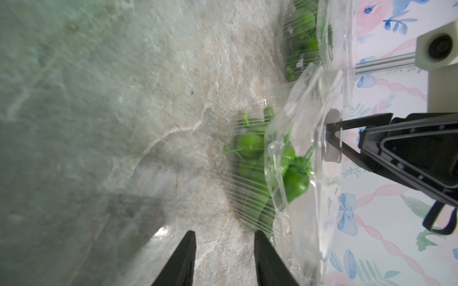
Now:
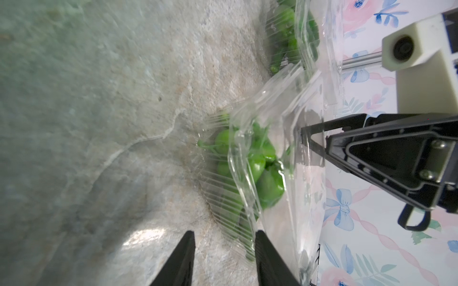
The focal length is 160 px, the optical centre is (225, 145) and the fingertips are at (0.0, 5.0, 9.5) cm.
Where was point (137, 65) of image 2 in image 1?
[174, 59]
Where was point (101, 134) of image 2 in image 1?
[143, 122]
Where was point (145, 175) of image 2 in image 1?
[177, 165]
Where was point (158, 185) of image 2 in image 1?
[187, 175]
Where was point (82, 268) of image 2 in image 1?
[122, 249]
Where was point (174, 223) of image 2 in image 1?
[198, 214]
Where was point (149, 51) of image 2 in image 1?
[185, 46]
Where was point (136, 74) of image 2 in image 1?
[173, 68]
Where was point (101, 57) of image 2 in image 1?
[146, 50]
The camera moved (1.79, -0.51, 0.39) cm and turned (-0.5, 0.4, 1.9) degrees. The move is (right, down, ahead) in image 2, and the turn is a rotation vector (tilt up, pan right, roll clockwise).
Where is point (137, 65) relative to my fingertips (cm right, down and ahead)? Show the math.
In image 1: (174, 59)
Lens distortion: small
Without the rotation = (174, 59) rotated by (0.5, -0.4, -1.9) degrees = (170, 59)
Parallax in x = 170 − 137 = 33 px
Pixels from centre = 170 − 225 = -55 px
Depth = (focal length × move right − pixels from centre × move ahead) ÷ parallax = (160 × 1.79 − (-55) × 0.39) ÷ 33 = (286.4 − (-21.45)) ÷ 33 = 307.85 ÷ 33 = 9.3 cm
Right of the camera ≈ -5.1 cm
Down from the camera ≈ -4.4 cm
From the fingertips = (right, down, depth) − fingertips = (-5.1, -4.4, 9.3) − (0.0, 5.0, 9.5) = (-5.1, -9.4, -0.2) cm
Between the fingers? no
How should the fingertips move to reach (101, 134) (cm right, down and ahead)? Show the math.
In image 1: (143, 122)
Lens distortion: small
Without the rotation = (143, 122) rotated by (0.5, -0.4, -1.9) degrees = (141, 123)
Parallax in x = 141 − 101 = 40 px
Pixels from centre = 141 − 225 = -84 px
Depth = (focal length × move right − pixels from centre × move ahead) ÷ parallax = (160 × 1.79 − (-84) × 0.39) ÷ 40 = (286.4 − (-32.76)) ÷ 40 = 319.16 ÷ 40 = 8.0 cm
Right of the camera = (x − centre x) × depth ÷ focal length = (101 − 225) × 8.0 ÷ 160 = -6.2 cm
Down from the camera = (y − centre y) × depth ÷ focal length = (134 − 145) × 8.0 ÷ 160 = -0.6 cm
From the fingertips = (right, down, depth) − fingertips = (-6.2, -0.6, 8.0) − (0.0, 5.0, 9.5) = (-6.2, -5.6, -1.5) cm
Between the fingers? no
